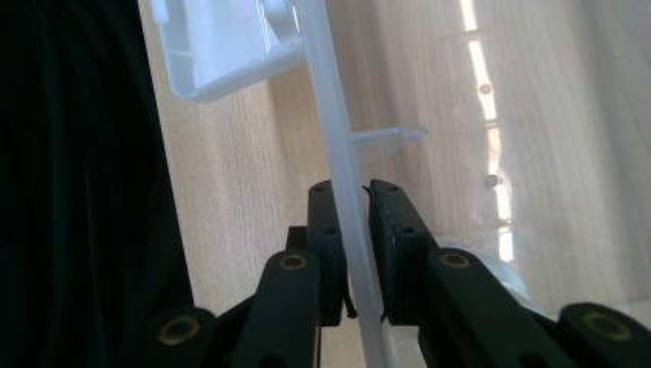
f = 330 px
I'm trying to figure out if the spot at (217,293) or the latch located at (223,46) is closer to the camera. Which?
latch located at (223,46)
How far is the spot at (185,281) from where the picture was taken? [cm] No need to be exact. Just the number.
22
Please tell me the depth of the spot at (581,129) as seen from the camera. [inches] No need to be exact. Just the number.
6
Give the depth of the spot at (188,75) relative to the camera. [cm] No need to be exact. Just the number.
10
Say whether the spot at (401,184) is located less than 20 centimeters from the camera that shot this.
Yes.
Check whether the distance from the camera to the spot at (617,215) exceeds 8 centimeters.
Yes.
